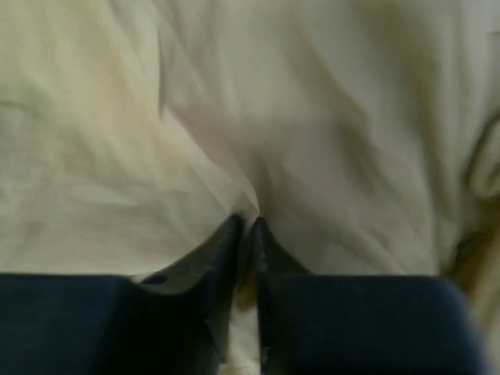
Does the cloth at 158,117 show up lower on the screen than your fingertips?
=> No
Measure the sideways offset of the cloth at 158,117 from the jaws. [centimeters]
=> Left by 3.6 cm
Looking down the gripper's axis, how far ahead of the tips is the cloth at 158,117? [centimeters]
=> About 2.4 cm
